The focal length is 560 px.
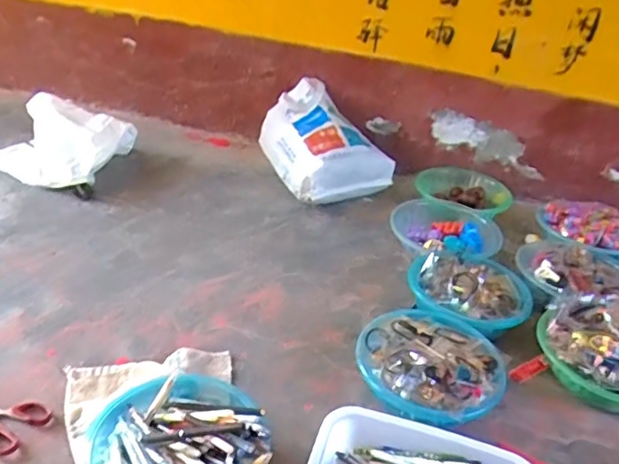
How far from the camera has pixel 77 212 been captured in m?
1.30

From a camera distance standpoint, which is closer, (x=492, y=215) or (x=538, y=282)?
(x=538, y=282)

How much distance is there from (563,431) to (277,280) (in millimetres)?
573

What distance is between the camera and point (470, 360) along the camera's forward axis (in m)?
0.85

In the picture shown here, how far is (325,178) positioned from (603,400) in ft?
2.58

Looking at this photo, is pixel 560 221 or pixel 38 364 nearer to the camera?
pixel 38 364

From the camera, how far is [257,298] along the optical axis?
1.07m

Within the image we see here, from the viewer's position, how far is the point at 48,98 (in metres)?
1.53

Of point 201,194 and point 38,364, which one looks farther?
point 201,194

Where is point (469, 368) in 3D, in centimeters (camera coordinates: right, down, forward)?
(24.0, 20.5, 84.0)

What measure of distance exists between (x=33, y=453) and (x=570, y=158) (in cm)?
138.5

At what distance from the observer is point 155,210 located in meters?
1.32

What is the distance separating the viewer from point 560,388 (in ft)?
3.15

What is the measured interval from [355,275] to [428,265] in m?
0.19

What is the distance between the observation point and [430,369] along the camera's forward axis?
83.6 cm

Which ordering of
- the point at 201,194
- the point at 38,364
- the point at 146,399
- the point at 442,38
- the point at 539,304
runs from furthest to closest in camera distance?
the point at 442,38 → the point at 201,194 → the point at 539,304 → the point at 38,364 → the point at 146,399

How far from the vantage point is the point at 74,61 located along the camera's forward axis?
1.93 meters

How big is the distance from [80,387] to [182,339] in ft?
0.58

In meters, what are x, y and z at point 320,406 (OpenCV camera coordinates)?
(0.016, 0.272, 0.870)

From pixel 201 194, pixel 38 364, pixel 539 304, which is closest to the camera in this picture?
pixel 38 364

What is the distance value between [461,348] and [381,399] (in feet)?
0.51

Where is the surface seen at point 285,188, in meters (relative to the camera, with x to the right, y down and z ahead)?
(-0.066, -0.119, 1.539)

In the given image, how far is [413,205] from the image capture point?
4.392 ft
